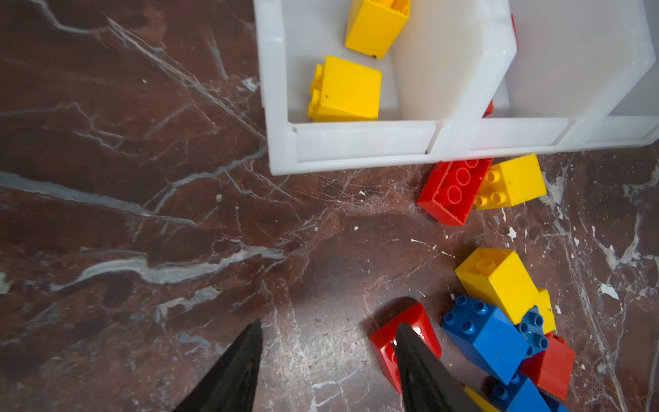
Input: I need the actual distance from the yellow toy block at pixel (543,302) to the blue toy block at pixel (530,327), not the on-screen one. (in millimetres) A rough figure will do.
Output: 26
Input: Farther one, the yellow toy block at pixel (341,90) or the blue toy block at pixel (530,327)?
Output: blue toy block
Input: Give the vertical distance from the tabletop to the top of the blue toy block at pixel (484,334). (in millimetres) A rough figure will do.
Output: 32
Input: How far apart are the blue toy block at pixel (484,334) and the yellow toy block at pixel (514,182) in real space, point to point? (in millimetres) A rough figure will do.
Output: 106
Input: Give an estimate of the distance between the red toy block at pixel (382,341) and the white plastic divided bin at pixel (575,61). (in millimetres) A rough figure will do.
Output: 242
